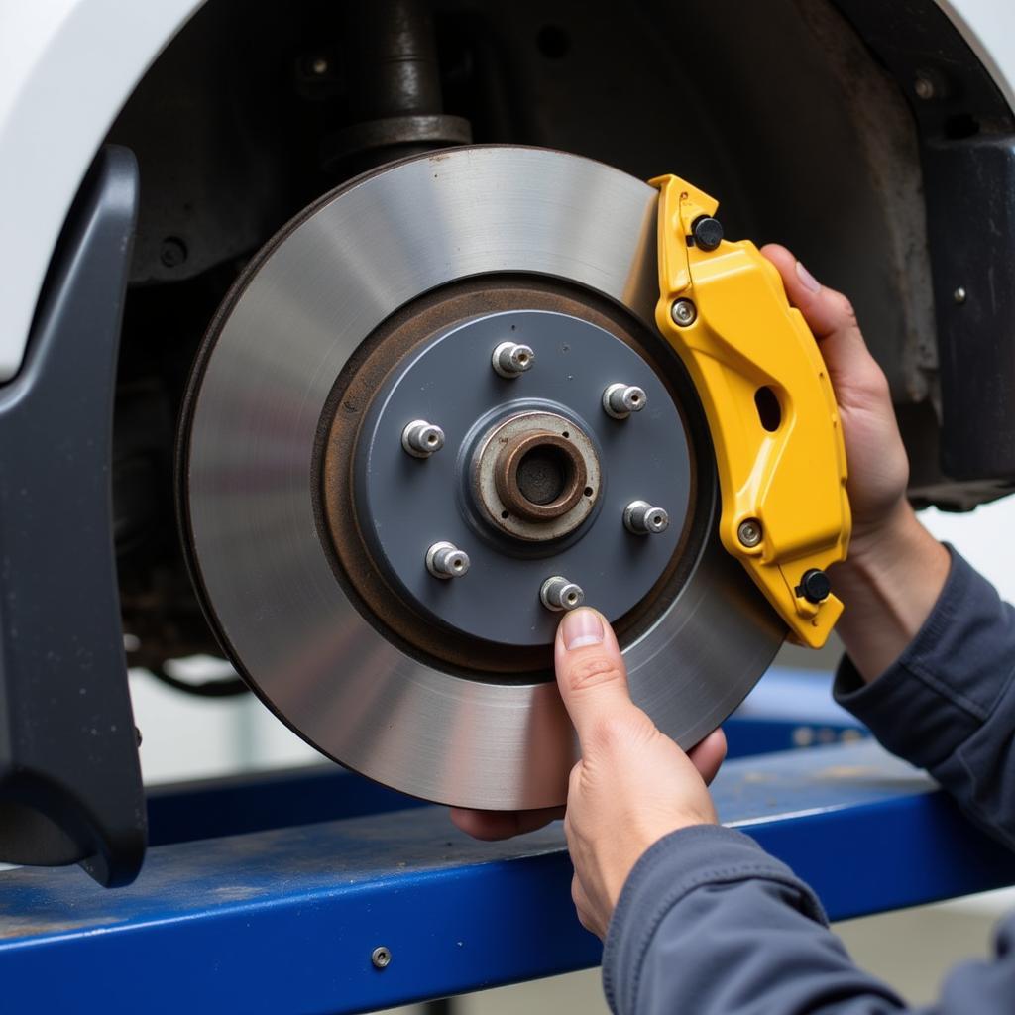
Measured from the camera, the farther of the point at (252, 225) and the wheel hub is the point at (252, 225).
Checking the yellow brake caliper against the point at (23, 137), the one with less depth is the point at (23, 137).
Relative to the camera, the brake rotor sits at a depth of 958 millimetres.
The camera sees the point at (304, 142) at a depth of 1198 millimetres.
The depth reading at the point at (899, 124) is 1162 millimetres.
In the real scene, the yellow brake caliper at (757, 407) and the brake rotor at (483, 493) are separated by 170 millimetres, point to point.
